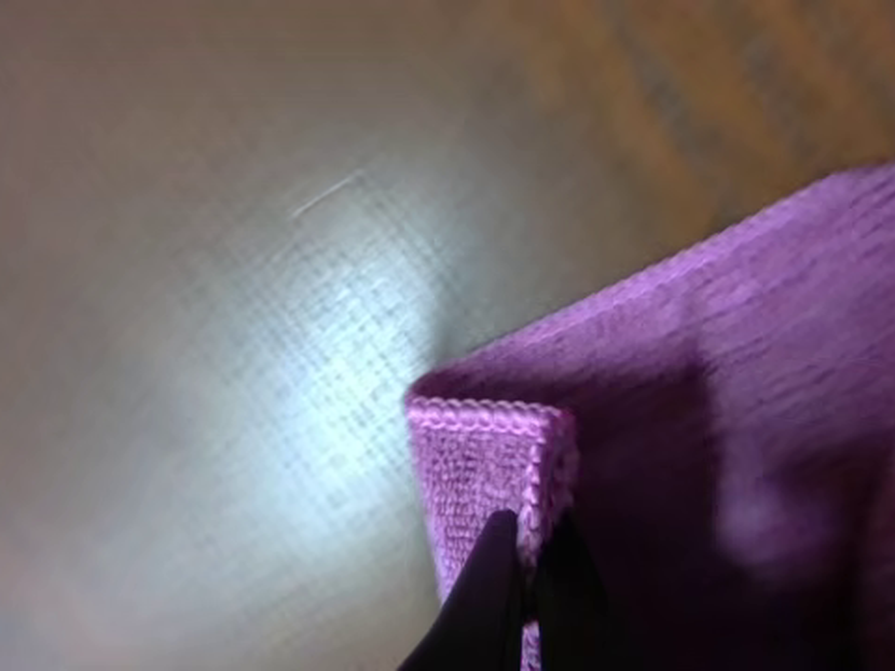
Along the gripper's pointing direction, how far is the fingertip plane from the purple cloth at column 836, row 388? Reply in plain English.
Looking down the gripper's axis, the fingertips are behind the purple cloth by 1.9 centimetres.
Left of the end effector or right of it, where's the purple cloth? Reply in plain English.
The lateral correction needed for the purple cloth is to the right.
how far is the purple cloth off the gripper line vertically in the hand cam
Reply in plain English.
In the wrist camera image, the vertical offset of the purple cloth from the gripper's pointing line is 1.9 centimetres up.
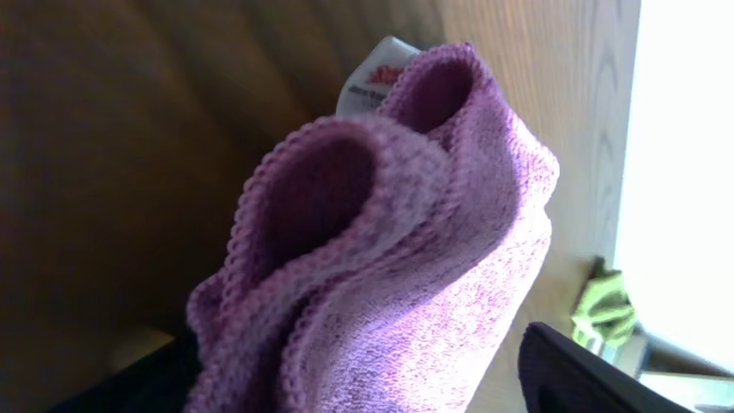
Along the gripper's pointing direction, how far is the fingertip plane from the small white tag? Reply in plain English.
Looking down the gripper's axis, the fingertips are behind the small white tag by 4.0 centimetres.
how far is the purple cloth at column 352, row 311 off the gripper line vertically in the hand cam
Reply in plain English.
In the wrist camera image, the vertical offset of the purple cloth at column 352, row 311 from the gripper's pointing line is 1.5 centimetres up.
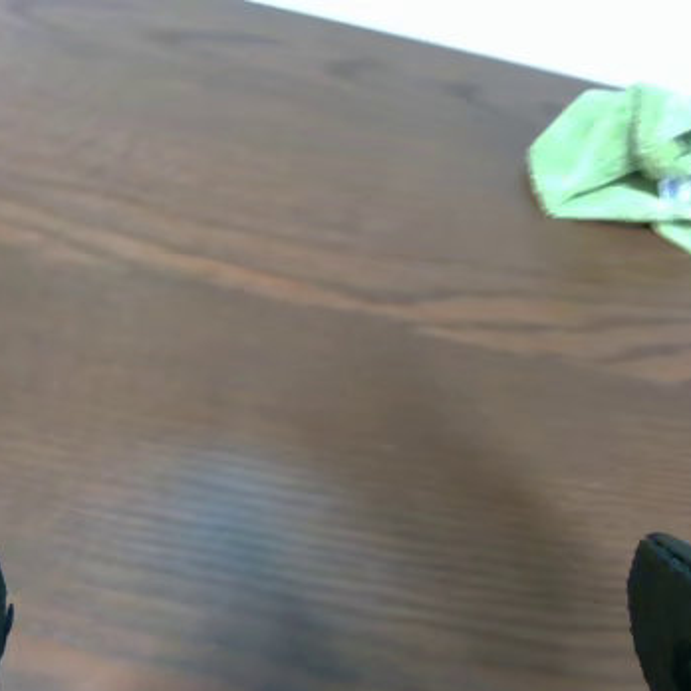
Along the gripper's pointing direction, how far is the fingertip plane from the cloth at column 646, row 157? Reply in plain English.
Looking down the gripper's axis, the fingertips are behind the cloth by 31.7 centimetres.
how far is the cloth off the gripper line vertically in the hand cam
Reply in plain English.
In the wrist camera image, the vertical offset of the cloth from the gripper's pointing line is 2.1 centimetres up.
